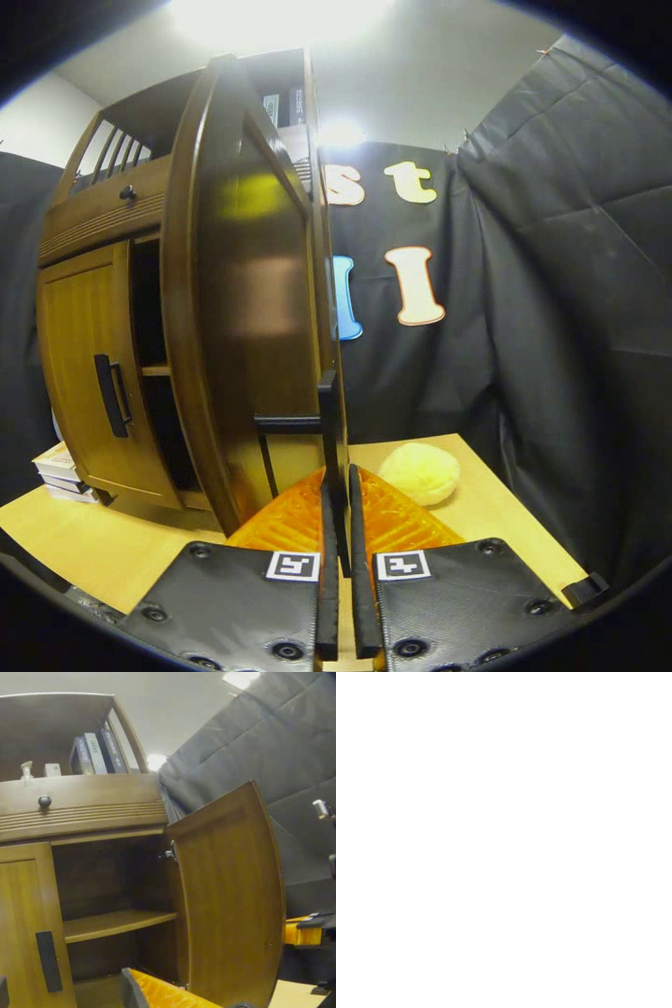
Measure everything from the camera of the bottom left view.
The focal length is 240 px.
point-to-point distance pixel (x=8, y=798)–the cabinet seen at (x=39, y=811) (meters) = 0.075
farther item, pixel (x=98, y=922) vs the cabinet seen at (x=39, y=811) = pixel (x=98, y=922)
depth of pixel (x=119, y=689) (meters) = 1.749
